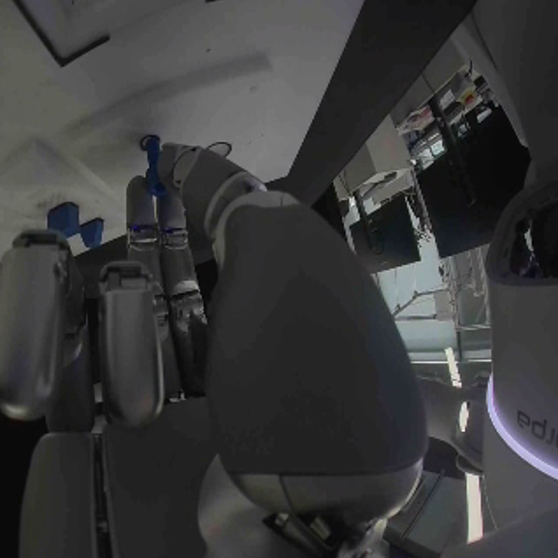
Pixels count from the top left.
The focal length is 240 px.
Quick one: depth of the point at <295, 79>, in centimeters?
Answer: I'd estimate 12.4 centimeters.
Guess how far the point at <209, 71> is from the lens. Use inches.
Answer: 3.6 inches from the camera.
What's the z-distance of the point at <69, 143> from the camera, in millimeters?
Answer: 80 millimeters, roughly.
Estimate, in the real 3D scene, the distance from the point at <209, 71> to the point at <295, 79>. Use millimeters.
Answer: It's about 58 millimeters.
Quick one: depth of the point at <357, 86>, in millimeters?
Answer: Roughly 159 millimeters from the viewpoint.
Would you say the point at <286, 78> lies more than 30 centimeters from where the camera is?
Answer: No.
